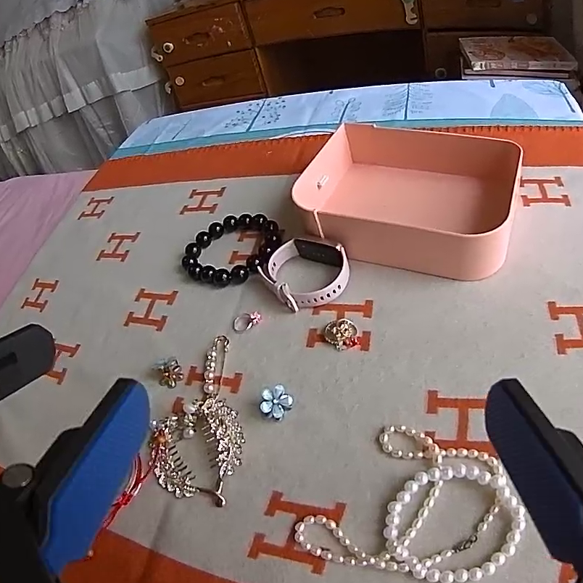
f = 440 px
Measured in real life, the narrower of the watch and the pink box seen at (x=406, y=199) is the watch.
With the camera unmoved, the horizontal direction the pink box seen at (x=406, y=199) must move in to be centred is left.
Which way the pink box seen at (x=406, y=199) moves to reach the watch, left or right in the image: left.
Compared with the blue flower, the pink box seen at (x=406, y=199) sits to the right in the photo.
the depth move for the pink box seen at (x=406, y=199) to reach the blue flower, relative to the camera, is closer
